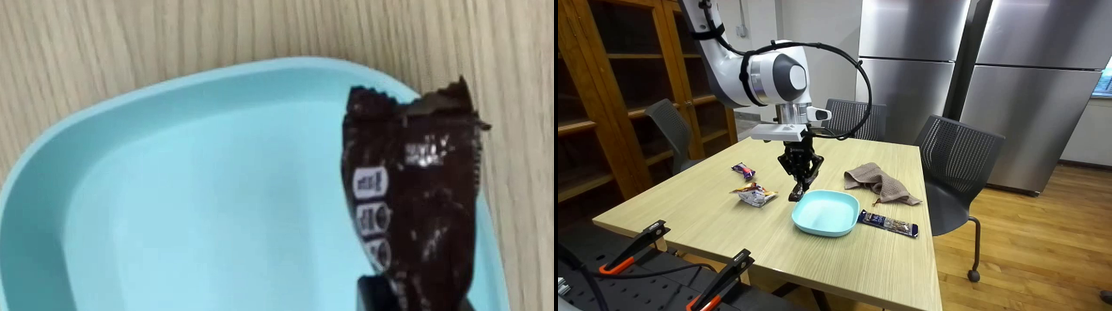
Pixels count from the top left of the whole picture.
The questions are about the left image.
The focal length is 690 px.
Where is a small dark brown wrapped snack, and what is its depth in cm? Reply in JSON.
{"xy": [415, 191], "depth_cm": 13.6}
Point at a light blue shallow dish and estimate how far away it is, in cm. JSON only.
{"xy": [184, 247], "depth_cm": 28.7}
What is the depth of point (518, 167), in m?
0.259
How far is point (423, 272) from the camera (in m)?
0.136
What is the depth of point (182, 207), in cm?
28.3
